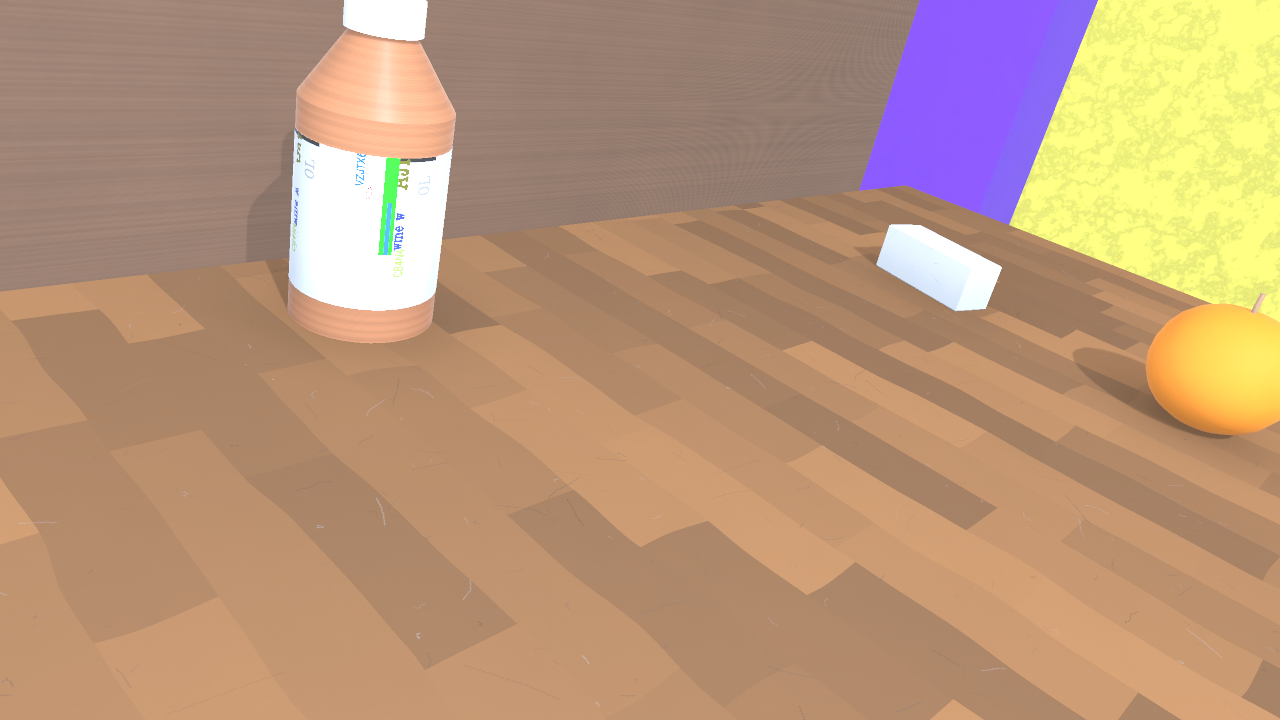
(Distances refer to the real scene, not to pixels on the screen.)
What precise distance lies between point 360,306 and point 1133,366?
437 mm

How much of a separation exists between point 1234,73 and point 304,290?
3084 millimetres

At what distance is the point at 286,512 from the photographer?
0.909 feet

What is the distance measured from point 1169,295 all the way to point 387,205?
0.61m

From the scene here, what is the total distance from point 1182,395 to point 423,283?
368mm

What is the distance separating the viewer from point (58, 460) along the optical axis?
0.28 m

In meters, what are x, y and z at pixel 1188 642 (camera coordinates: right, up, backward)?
(0.184, -0.095, -0.312)

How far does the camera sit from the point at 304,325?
380mm

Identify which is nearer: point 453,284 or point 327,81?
point 327,81

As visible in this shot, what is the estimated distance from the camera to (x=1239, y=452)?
46.4cm

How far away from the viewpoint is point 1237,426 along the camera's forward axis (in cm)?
45.4

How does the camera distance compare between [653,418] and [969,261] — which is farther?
[969,261]

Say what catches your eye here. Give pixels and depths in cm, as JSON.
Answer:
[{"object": "box", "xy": [938, 267], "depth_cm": 57.4}]

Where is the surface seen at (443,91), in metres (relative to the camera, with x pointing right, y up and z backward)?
(-0.077, 0.105, -0.365)

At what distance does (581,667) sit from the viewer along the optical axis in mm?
246

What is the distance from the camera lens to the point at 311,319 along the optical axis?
37.7cm

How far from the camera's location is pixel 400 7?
33.8 centimetres

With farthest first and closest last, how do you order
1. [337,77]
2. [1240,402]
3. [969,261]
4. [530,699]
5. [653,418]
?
[969,261]
[1240,402]
[653,418]
[337,77]
[530,699]
